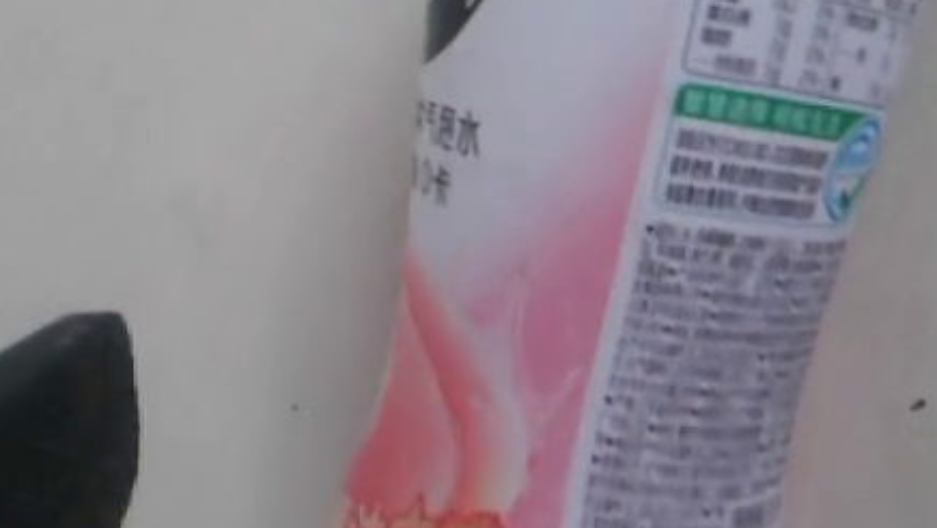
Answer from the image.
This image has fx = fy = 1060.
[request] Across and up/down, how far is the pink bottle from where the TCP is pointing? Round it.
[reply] 0.00 m right, 0.02 m up
